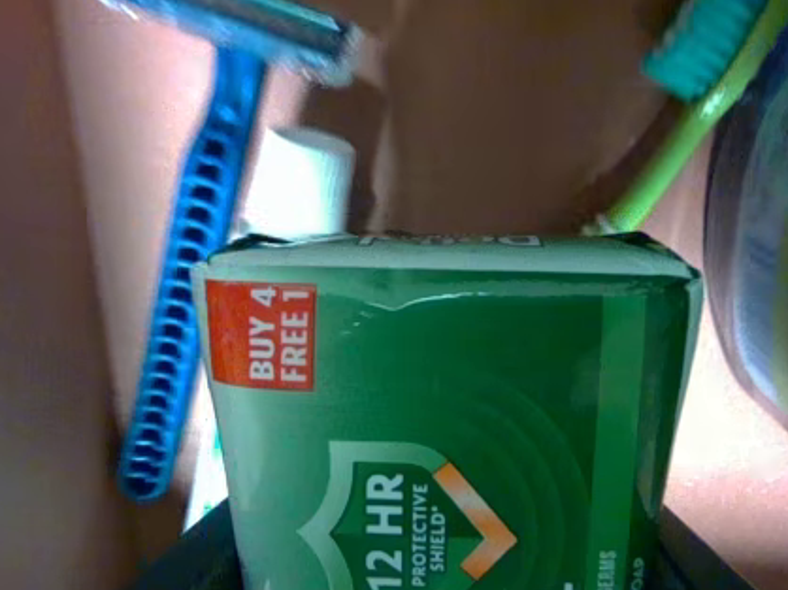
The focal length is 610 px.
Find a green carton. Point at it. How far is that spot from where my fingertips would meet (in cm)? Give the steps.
Where the fingertips would meet: at (442, 527), depth: about 9.5 cm
Green carton: at (449, 381), depth: about 6.1 cm
Forward = object depth - fingertip depth = 6.1 - 9.5 = -3.4 cm
Right of the fingertips: about 0.1 cm
Down from the fingertips: about -2.7 cm
Total distance = sqrt(forward^2 + right^2 + down^2) = sqrt((-3.4)^2 + 0.1^2 + (-2.7)^2) = 4.3 cm
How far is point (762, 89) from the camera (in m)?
0.112
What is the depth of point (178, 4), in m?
0.098
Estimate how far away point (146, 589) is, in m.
0.061
